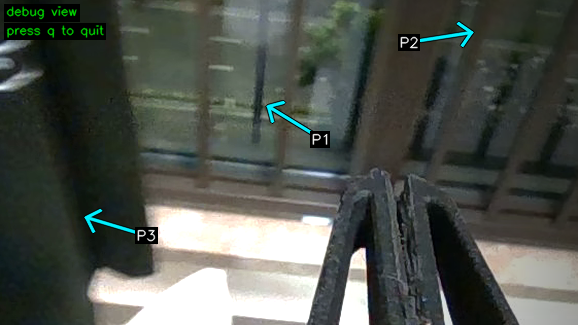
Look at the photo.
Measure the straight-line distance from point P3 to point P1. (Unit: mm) 528
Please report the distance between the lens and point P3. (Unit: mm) 631
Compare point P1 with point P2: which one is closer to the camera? point P2
